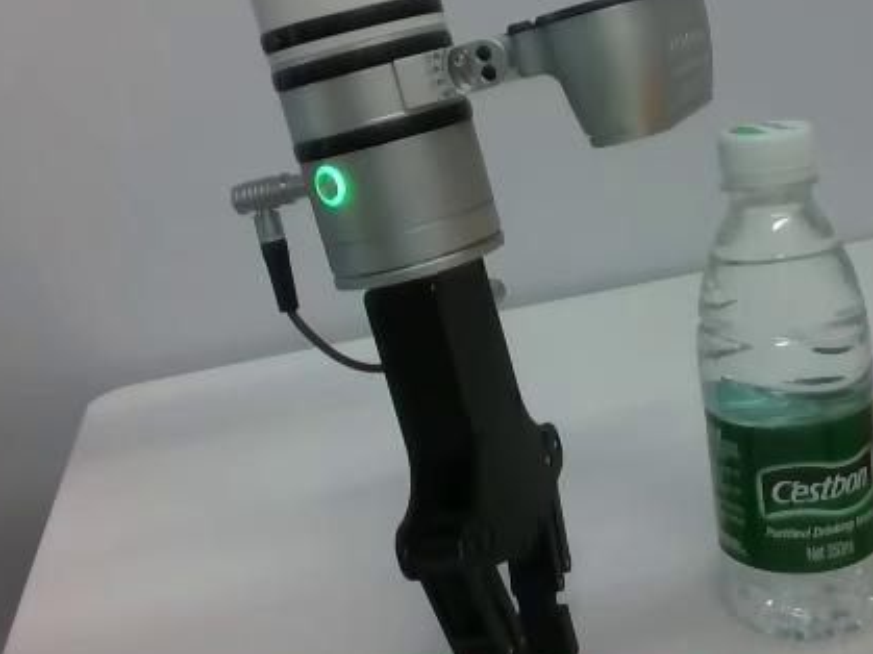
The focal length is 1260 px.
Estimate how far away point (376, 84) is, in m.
0.36
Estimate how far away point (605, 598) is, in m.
0.49
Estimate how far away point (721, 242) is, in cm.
43.5
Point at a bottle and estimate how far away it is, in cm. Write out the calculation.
Position in the image: (782, 340)
Endpoints: (763, 124), (810, 641)
Size in pixels = √((810 - 763)² + (641 - 124)²) = 519 px
True size ≈ 18.1 cm
Depth = focal length · true size / size in pixels = 1260 · 18.1 / 519 = 43.9 cm
